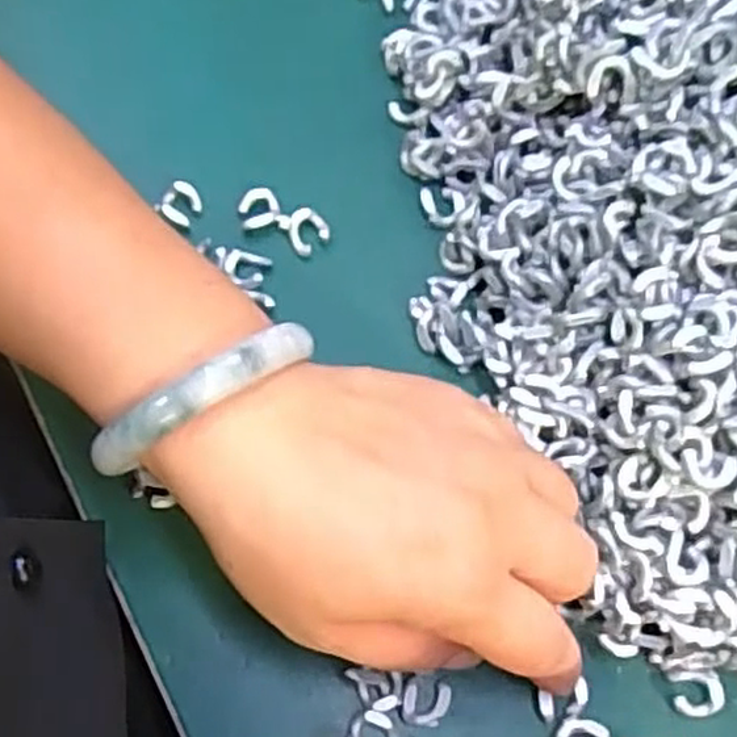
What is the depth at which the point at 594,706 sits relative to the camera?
269 millimetres

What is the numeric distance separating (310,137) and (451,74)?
0.179ft

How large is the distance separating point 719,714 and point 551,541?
0.09 meters

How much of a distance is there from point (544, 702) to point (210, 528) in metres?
0.12

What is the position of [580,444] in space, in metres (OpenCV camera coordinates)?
(0.063, 0.025, 0.279)

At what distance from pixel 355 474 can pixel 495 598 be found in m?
0.05

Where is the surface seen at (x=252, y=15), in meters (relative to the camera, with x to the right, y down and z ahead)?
(-0.048, -0.137, 0.374)

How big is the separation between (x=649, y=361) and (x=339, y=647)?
12.2 cm

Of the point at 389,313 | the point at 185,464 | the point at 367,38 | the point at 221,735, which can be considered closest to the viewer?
the point at 185,464

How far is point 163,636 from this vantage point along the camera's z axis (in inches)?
10.69

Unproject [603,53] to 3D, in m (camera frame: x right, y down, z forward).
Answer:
(0.071, -0.095, 0.306)

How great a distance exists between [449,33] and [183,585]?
227 mm

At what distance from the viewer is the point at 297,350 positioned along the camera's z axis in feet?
0.77

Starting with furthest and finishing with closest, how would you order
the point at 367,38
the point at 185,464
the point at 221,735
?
the point at 367,38
the point at 221,735
the point at 185,464

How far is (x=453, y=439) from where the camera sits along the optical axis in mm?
233

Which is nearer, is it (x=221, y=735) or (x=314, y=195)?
(x=221, y=735)

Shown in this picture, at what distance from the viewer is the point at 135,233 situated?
0.768 feet

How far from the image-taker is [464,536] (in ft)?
0.71

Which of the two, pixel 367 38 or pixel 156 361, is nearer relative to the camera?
pixel 156 361

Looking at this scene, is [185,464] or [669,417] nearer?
[185,464]

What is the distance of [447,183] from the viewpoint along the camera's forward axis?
343 millimetres

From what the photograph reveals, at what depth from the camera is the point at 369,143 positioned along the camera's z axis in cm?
35.3

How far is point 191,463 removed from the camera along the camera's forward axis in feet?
0.71
